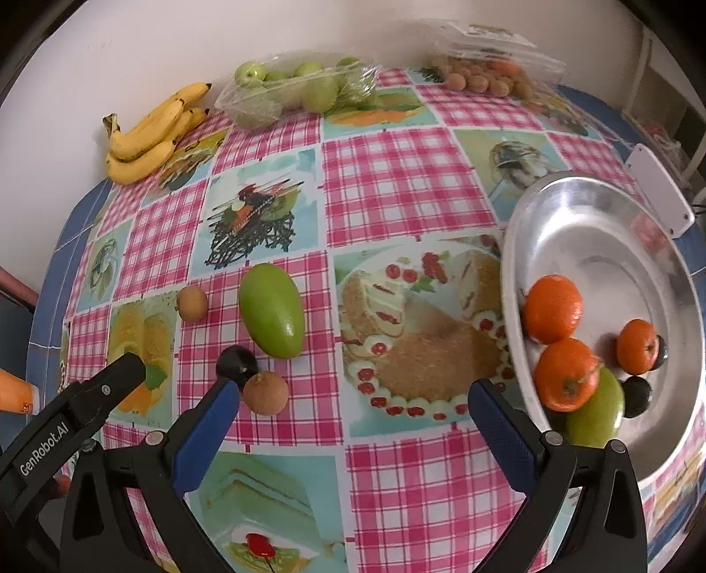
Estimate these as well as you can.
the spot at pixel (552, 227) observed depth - 150mm
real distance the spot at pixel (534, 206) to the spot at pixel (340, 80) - 214mm
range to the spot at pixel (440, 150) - 196mm
